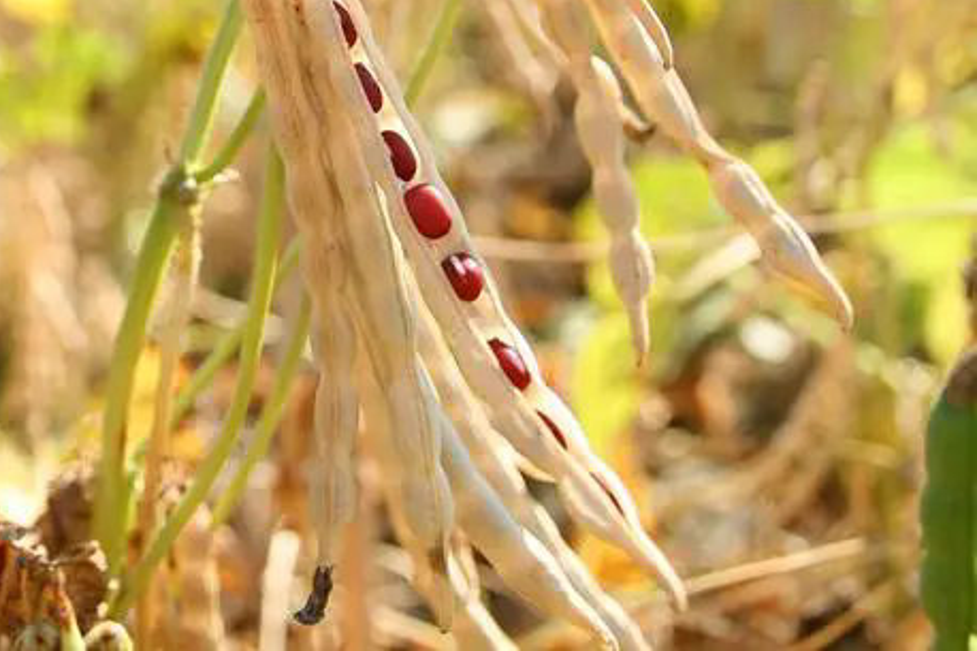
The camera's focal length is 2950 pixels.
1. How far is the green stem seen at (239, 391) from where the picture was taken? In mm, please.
404 mm
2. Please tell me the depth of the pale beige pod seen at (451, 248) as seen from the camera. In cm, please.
36.7 cm
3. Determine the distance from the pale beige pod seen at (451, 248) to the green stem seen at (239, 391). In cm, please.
5.0 cm
